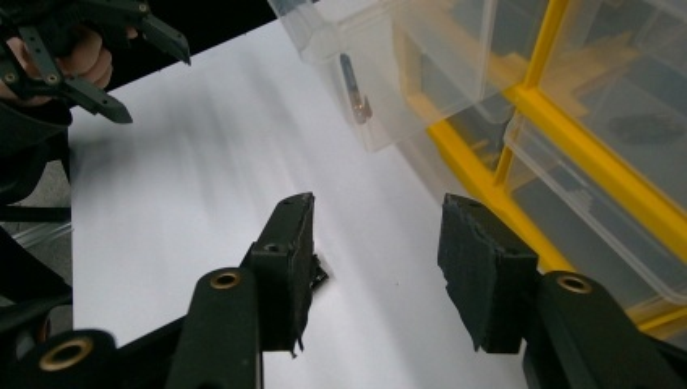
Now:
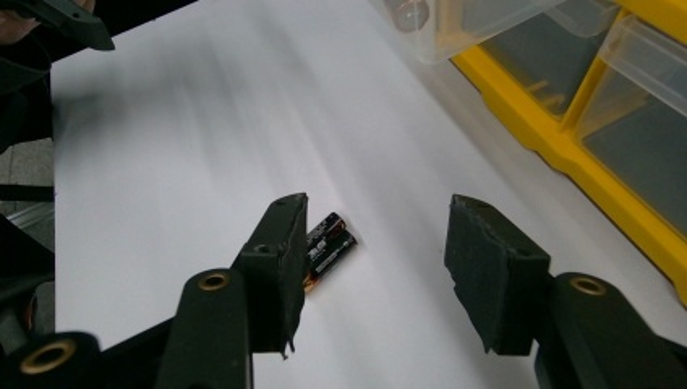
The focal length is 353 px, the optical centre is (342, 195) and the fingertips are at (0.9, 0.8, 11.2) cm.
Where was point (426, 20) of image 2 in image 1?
[370, 117]
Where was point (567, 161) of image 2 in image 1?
[500, 210]
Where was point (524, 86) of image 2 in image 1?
[469, 145]
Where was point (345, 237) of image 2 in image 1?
[318, 272]
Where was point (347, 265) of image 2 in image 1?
[321, 294]
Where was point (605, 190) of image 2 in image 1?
[526, 236]
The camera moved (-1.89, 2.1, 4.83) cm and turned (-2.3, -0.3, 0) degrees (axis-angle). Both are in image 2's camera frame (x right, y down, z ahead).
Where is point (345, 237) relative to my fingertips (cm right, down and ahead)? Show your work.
In image 1: (318, 272)
Lens distortion: small
Without the rotation = (318, 272) rotated by (2.3, 0.3, 0) degrees = (320, 257)
Disparity in x = 320 - 345 = -25 px
Pixels from centre = 320 - 342 = -22 px
Depth = (focal length * move right - pixels from centre * move ahead) / disparity = (353 * (-1.89) - (-22) * 4.83) / (-25) = (-667.17 - (-106.26)) / (-25) = -560.91 / (-25) = 22.4 cm
Right of the camera = (x - centre x) * depth / focal length = (345 - 342) * 22.4 / 353 = 0.2 cm
Down from the camera = (y - centre y) * depth / focal length = (237 - 195) * 22.4 / 353 = 2.7 cm
Offset = (right, down, depth) - fingertips = (0.2, 2.7, 22.4) - (0.9, 0.8, 11.2) = (-0.7, 1.9, 11.2) cm
Between the fingers? no
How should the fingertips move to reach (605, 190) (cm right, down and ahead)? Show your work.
In image 1: (526, 236)
Lens distortion: small
Without the rotation = (526, 236) rotated by (2.3, 0.3, 0) degrees = (528, 222)
Disparity in x = 528 - 605 = -77 px
Pixels from centre = 528 - 342 = 186 px
Depth = (focal length * move right - pixels from centre * move ahead) / disparity = (353 * (-1.89) - 186 * 4.83) / (-77) = (-667.17 - 898.38) / (-77) = -1565.55 / (-77) = 20.3 cm
Right of the camera ~ 15.3 cm
Down from the camera ~ -0.3 cm
Offset = (right, down, depth) - fingertips = (15.3, -0.3, 20.3) - (0.9, 0.8, 11.2) = (14.4, -1.1, 9.1) cm
Between the fingers? no
